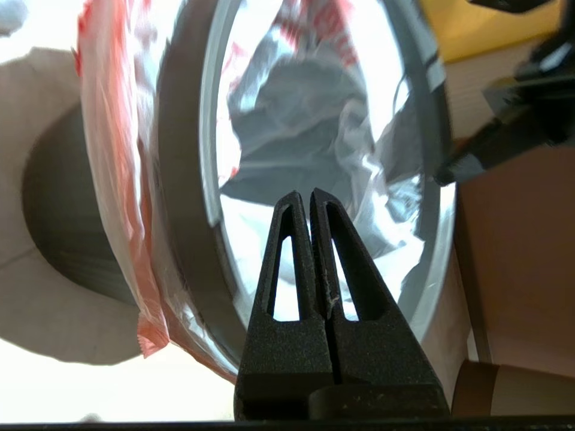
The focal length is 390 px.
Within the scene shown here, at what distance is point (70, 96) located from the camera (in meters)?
0.370

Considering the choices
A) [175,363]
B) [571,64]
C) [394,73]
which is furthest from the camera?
[175,363]

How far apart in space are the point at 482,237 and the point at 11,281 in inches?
43.04

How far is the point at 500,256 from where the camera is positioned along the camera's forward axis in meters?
1.083

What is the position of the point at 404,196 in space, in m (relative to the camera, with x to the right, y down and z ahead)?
(0.087, -0.015, 0.297)

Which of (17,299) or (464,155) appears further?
(17,299)

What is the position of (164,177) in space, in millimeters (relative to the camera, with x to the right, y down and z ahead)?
(-37, -12, 116)

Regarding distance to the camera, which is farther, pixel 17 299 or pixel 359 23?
pixel 17 299

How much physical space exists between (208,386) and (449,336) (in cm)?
86.7

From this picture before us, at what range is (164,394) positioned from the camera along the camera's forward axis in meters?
0.439

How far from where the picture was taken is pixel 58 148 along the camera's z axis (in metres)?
0.322

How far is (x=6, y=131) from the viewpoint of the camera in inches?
12.89

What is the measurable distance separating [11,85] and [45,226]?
0.128 metres

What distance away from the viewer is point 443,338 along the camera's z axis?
1102mm

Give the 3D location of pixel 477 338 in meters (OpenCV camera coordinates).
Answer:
(0.581, 0.377, 1.213)

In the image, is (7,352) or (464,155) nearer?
(464,155)

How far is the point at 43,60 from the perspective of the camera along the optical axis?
0.352 m

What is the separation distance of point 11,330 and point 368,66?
361 mm

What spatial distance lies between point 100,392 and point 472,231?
1019 millimetres

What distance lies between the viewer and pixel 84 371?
0.371 m

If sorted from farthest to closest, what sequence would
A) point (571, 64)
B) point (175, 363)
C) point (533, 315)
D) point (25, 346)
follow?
point (533, 315) → point (175, 363) → point (25, 346) → point (571, 64)

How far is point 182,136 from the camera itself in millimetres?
115

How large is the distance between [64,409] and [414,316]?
13.00 inches
